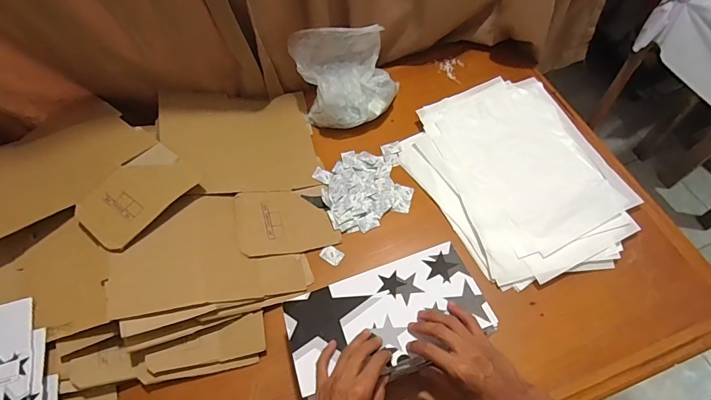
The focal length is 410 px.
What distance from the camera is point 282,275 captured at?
2.395ft

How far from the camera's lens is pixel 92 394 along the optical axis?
0.657 metres

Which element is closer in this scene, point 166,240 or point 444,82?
point 166,240

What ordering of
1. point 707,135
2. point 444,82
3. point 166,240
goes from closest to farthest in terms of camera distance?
point 166,240
point 444,82
point 707,135

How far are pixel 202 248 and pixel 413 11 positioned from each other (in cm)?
64.3

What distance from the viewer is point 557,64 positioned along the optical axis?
110.2 cm

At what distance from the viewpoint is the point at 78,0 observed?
0.635m

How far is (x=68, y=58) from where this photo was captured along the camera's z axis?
770 mm

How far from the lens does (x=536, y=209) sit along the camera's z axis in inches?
29.59

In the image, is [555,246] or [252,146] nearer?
[555,246]

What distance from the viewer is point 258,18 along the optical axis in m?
0.774

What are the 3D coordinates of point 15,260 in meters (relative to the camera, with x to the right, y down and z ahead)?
(-0.573, 0.103, 0.687)

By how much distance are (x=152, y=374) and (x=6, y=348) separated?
0.213 m

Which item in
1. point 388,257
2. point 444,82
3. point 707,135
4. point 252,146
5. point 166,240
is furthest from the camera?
point 707,135

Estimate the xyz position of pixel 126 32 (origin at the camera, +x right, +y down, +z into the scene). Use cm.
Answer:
(-39.4, -28.8, 70.1)

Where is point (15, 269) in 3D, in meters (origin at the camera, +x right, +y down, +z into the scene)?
(-0.567, 0.116, 0.680)

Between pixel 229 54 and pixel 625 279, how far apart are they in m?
0.829

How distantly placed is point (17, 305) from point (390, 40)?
85.3cm

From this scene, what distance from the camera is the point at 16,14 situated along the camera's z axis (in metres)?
0.660

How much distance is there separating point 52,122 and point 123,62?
26.6cm

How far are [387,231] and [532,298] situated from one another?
276mm

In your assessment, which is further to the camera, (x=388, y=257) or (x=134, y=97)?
(x=134, y=97)

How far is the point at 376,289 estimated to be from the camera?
61.4 cm
